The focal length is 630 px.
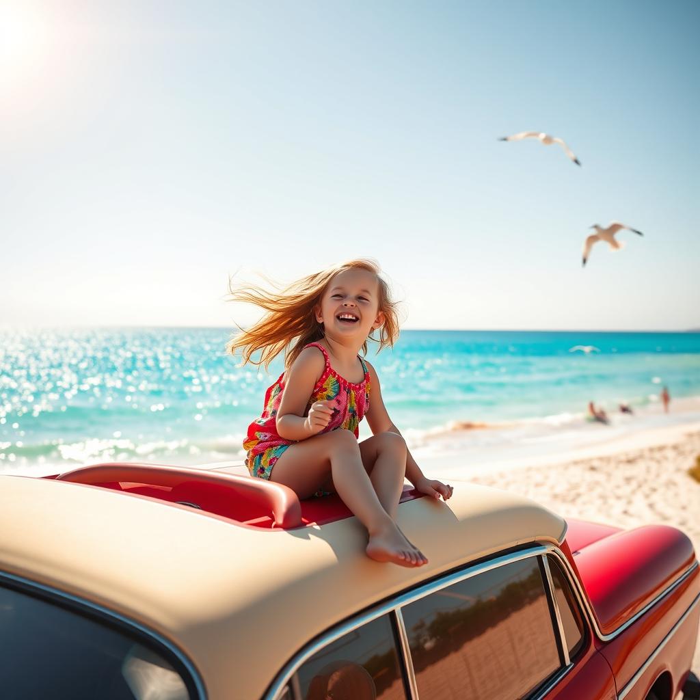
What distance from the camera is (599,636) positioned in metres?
2.22

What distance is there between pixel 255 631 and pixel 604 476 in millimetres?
11505

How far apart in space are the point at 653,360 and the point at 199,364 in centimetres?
4962

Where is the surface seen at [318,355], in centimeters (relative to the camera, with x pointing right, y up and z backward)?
(-12, -2, -245)

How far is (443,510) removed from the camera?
1.92m

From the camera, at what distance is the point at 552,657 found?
6.53 feet

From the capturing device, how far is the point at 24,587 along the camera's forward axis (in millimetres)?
1375

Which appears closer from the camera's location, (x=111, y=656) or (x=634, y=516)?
(x=111, y=656)

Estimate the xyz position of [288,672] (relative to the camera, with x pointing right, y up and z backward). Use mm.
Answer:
(-117, -612, -1188)

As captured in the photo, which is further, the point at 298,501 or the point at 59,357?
the point at 59,357

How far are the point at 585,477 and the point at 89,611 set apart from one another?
11309 mm

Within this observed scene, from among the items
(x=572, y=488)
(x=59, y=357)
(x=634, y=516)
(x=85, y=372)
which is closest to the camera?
(x=634, y=516)

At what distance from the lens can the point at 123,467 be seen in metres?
2.20

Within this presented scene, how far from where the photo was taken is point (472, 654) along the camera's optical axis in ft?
5.57

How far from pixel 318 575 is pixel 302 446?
0.79m

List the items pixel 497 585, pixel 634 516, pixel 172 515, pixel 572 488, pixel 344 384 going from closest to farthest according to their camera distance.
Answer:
1. pixel 172 515
2. pixel 497 585
3. pixel 344 384
4. pixel 634 516
5. pixel 572 488

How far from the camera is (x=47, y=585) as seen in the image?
4.38ft

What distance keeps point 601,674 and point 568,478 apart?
9.88 metres

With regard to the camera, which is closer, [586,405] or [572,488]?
[572,488]

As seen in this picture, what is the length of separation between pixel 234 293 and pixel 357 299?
2.33ft

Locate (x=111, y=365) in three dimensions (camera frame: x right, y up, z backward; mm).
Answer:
(-19719, -1273, -51844)

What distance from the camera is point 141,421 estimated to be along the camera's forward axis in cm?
2584

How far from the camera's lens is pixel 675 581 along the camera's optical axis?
2.85 metres
